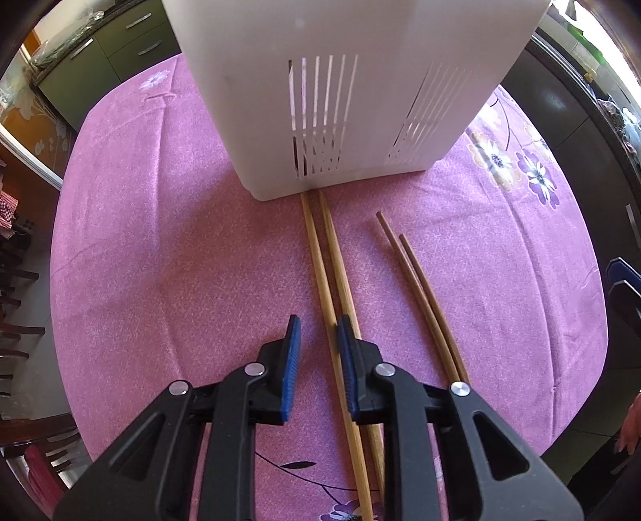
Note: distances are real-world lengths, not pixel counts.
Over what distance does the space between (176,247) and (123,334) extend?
0.07m

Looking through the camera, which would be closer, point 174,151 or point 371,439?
point 371,439

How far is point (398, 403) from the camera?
0.204 feet

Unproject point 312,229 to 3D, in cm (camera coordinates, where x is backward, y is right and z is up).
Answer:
(-14.3, -0.3, 2.0)

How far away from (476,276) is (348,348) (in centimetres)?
10.9

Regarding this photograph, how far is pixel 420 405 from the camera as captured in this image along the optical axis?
6.0cm

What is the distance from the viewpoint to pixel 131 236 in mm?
141

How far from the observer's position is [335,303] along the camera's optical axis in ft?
0.44

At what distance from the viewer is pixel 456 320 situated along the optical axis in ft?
0.44

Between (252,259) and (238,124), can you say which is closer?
(238,124)

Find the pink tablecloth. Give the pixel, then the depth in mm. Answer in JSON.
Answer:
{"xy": [160, 261], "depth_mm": 137}

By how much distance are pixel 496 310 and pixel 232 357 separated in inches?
6.83

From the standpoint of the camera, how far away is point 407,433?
50 millimetres

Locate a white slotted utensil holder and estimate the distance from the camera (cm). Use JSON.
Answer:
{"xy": [353, 88], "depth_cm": 7.4}

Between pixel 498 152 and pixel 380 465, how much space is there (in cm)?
27.4

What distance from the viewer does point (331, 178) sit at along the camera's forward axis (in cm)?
13.9

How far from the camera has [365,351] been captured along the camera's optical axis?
0.300ft

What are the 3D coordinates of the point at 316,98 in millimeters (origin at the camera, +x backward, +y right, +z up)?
(-76, 0, 60)

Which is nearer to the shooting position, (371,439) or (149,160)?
(371,439)
